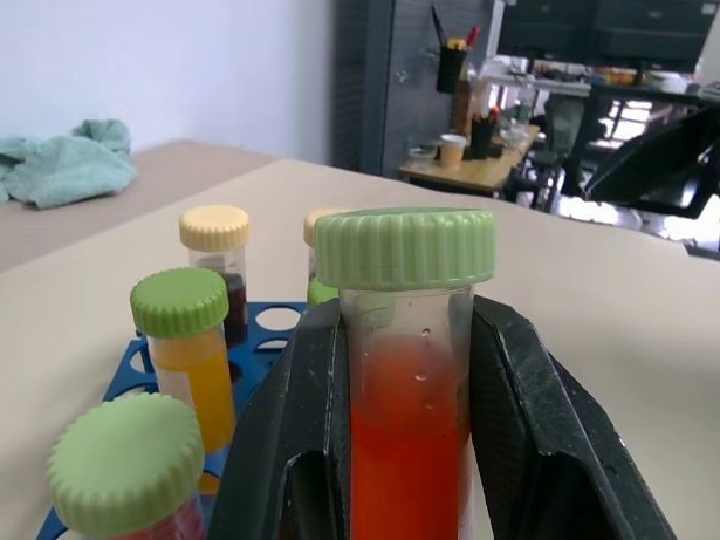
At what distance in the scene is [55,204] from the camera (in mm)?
520

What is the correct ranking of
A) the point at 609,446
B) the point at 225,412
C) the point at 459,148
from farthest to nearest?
1. the point at 459,148
2. the point at 225,412
3. the point at 609,446

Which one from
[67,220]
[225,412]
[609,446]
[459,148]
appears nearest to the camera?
[609,446]

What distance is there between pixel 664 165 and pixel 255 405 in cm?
19.8

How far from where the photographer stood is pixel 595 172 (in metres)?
0.191

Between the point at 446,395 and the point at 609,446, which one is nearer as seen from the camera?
the point at 609,446

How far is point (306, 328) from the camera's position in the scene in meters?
0.082

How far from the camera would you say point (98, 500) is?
0.319 feet

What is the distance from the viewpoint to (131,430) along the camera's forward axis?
0.369 feet

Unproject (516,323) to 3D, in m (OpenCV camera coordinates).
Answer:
(0.027, 0.009, 0.080)

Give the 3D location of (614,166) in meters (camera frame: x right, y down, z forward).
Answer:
(0.100, -0.041, 0.181)

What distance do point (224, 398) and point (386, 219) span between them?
0.146 metres

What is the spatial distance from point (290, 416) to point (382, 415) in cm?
2.6

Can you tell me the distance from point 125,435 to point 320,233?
75 millimetres

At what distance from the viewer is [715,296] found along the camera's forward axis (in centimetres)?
43.2

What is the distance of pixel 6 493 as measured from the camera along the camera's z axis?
0.217 meters

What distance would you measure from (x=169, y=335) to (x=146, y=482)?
0.063 m

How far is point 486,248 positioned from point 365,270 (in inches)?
0.79

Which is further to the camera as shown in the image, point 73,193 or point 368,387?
point 73,193

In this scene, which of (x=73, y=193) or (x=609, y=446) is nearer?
(x=609, y=446)

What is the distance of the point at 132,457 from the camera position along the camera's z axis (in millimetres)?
106

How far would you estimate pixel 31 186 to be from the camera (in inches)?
20.55

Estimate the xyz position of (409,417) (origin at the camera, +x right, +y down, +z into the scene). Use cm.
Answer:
(0.9, 2.7, 8.3)
